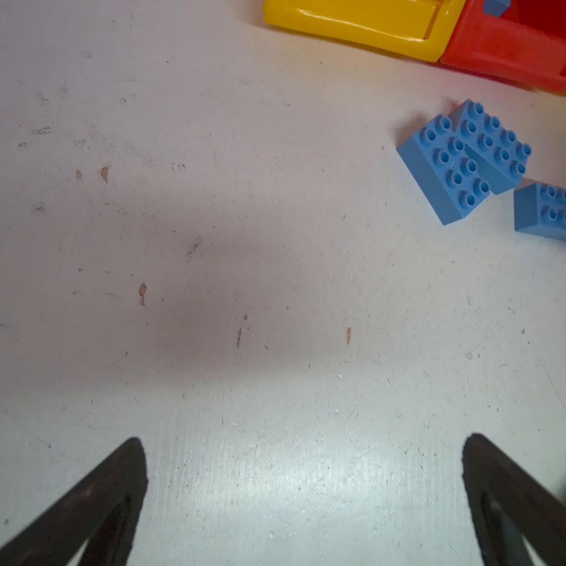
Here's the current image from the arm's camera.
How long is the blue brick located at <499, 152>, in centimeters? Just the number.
6.8
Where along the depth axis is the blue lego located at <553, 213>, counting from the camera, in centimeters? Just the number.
23.7
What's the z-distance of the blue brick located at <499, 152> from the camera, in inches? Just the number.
8.9
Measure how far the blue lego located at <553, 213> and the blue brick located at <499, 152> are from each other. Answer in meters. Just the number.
0.062
